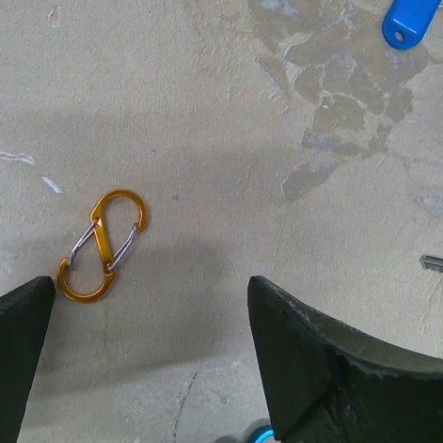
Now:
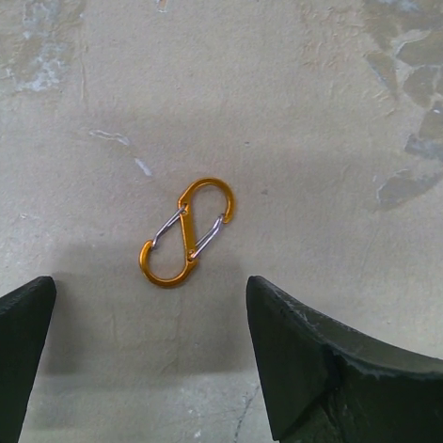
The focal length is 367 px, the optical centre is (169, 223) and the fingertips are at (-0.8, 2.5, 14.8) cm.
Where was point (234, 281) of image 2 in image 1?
[155, 287]
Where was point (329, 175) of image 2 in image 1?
[235, 174]
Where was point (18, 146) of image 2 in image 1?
out of view
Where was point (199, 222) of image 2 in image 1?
[114, 233]
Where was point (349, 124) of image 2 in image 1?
[249, 125]
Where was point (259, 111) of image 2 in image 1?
[162, 119]
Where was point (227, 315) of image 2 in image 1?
[152, 321]
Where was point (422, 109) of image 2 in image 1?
[313, 106]
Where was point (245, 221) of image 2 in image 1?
[160, 228]
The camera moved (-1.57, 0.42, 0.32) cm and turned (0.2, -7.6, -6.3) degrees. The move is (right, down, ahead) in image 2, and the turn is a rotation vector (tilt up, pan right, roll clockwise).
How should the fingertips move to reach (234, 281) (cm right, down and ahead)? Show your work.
Match in image 1: (155, 287)
Lens distortion: small
With the camera's turn undone = (155, 287) rotated by (-0.2, 7.6, 6.3) degrees = (197, 289)
Parallax in x = 197 − 234 = -37 px
Pixels from centre = 197 − 169 = 28 px
Depth = (focal length × move right − pixels from centre × move ahead) / parallax = (367 × (-1.57) − 28 × 0.32) / (-37) = (-576.19 − 8.96) / (-37) = -585.15 / (-37) = 15.8 cm
Right of the camera = (x − centre x) × depth / focal length = (234 − 169) × 15.8 / 367 = 2.8 cm
Down from the camera = (y − centre y) × depth / focal length = (281 − 223) × 15.8 / 367 = 2.5 cm
Offset = (right, down, depth) − fingertips = (2.8, 2.5, 15.8) − (-0.8, 2.5, 14.8) = (3.6, 0.0, 1.0) cm
Between the fingers? maybe
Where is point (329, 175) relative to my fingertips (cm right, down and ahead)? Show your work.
Match in image 1: (235, 174)
Lens distortion: small
With the camera's turn undone = (235, 174) rotated by (-0.2, 7.6, 6.3) degrees = (292, 184)
Parallax in x = 292 − 329 = -37 px
Pixels from centre = 292 − 169 = 123 px
Depth = (focal length × move right − pixels from centre × move ahead) / parallax = (367 × (-1.57) − 123 × 0.32) / (-37) = (-576.19 − 39.36) / (-37) = -615.55 / (-37) = 16.6 cm
Right of the camera = (x − centre x) × depth / focal length = (329 − 169) × 16.6 / 367 = 7.2 cm
Down from the camera = (y − centre y) × depth / focal length = (175 − 223) × 16.6 / 367 = -2.2 cm
Offset = (right, down, depth) − fingertips = (7.2, -2.2, 16.6) − (-0.8, 2.5, 14.8) = (8.0, -4.7, 1.8) cm
Between the fingers? no
